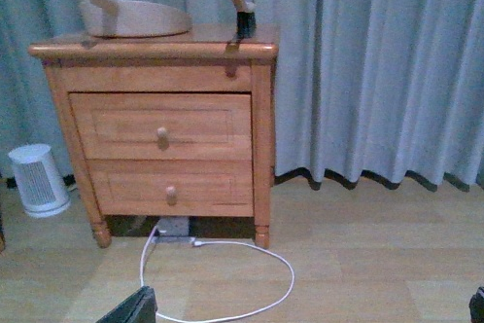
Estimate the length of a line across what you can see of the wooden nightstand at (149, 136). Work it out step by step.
Real size ≈ 46.3 cm
Edge pixels: (64, 136), (273, 136)
Size in pixels = 273 - 64 = 209 px
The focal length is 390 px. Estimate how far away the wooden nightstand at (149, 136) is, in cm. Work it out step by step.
Distance = focal length · real size / size in pixels = 390 · 46.3 / 209 = 86.4 cm
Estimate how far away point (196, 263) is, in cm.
98.5
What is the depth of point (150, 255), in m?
1.01
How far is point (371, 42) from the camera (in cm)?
101.8
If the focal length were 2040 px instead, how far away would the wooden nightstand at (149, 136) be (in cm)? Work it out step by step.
Distance = focal length · real size / size in pixels = 2040 · 46.3 / 209 = 451.9 cm
